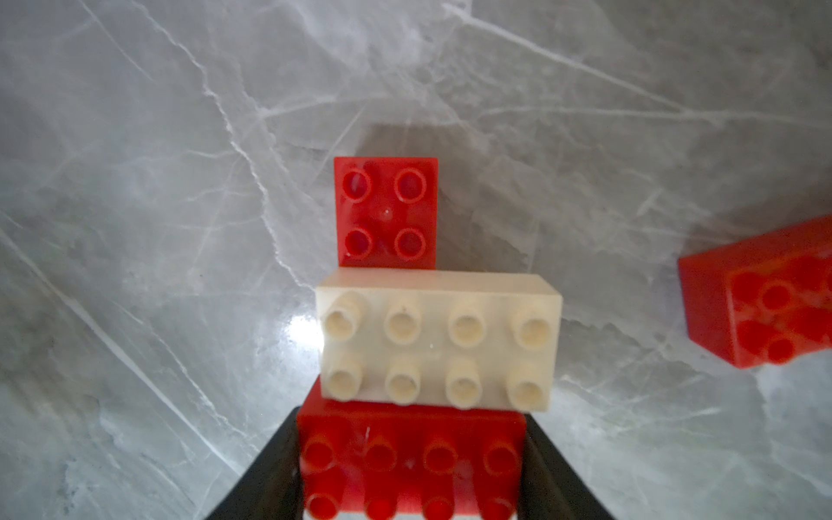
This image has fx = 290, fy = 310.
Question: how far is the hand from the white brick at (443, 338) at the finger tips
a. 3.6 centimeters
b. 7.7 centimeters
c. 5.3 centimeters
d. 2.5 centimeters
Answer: a. 3.6 centimeters

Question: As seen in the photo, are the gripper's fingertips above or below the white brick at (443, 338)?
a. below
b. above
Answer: a. below

